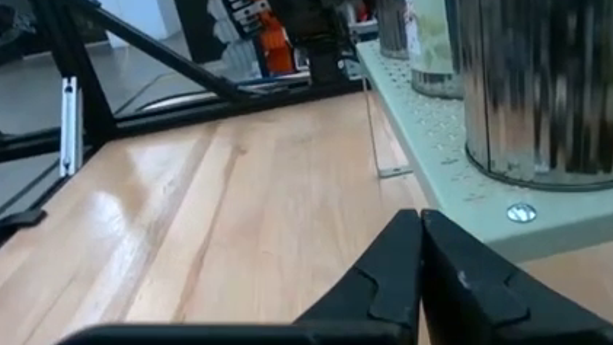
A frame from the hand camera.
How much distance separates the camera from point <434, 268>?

Roughly 0.083 m from the viewpoint.

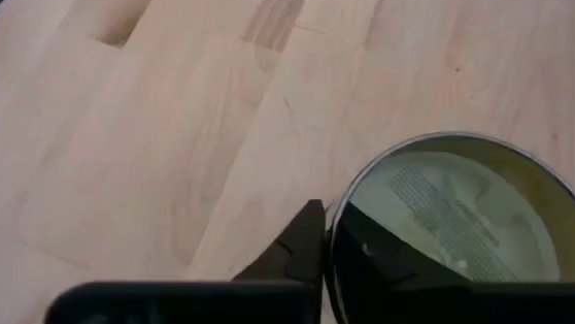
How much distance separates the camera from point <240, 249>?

Roughly 0.180 m from the viewpoint.

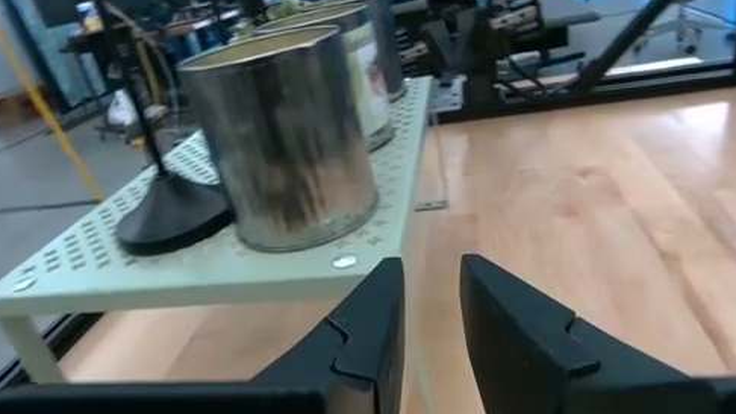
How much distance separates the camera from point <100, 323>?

Roughly 0.463 m from the viewpoint.

